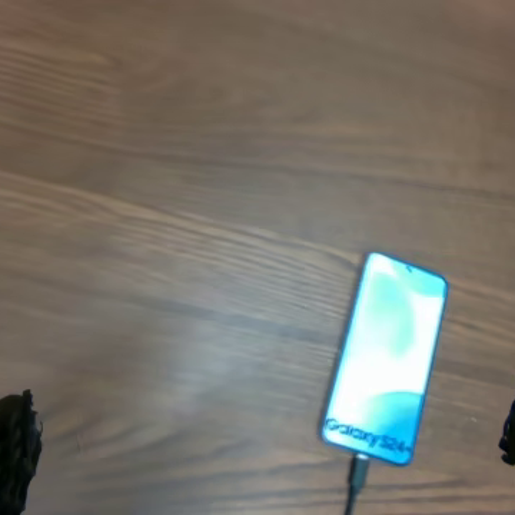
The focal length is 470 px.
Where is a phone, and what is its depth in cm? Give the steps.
Location: (371, 419)
Opposite edges: (363, 452), (413, 266)
Apparent size = √((413 - 363)² + (452 - 266)²) = 193 px
True size ≈ 15.4 cm
Distance = focal length · true size / apparent size = 470 · 15.4 / 193 = 37.5 cm
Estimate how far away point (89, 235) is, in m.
0.354
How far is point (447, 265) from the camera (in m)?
0.409
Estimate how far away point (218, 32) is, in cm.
41.9
